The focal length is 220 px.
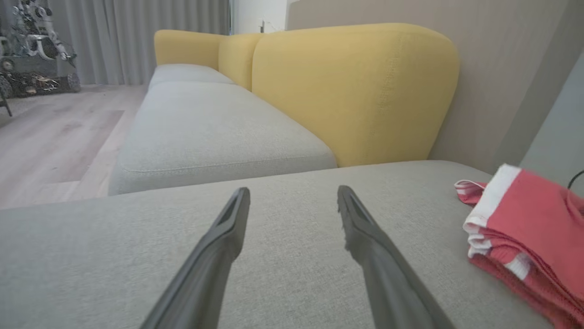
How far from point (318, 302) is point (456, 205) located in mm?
301

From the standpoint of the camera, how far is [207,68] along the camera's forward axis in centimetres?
215.2

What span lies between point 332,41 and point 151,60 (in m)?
3.16

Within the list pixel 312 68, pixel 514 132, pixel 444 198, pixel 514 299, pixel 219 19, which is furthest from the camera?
pixel 219 19

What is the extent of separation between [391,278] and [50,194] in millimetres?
1248

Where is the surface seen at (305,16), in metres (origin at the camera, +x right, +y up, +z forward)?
(0.086, 0.986, 1.377)

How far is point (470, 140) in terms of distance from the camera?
0.63m

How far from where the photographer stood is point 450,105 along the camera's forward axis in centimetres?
67.2

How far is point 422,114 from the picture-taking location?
609 mm

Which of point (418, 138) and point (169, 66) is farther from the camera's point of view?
point (169, 66)

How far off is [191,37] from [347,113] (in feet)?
7.78

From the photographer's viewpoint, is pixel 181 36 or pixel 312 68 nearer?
pixel 312 68

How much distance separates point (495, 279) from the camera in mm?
229

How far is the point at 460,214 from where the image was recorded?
33.4 centimetres

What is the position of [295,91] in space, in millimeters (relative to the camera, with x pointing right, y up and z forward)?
(15, 339, 911)

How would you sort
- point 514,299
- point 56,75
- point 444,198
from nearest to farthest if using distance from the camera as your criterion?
1. point 514,299
2. point 444,198
3. point 56,75

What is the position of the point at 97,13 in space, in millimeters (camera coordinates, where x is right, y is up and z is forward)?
(-2263, 1872, 2438)

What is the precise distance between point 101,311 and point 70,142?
5.212 feet

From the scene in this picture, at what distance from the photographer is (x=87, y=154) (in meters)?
1.14

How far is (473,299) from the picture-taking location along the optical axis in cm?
20.6

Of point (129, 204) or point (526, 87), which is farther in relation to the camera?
point (526, 87)

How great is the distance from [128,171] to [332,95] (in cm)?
57.8

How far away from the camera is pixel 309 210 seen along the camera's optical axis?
30.1cm
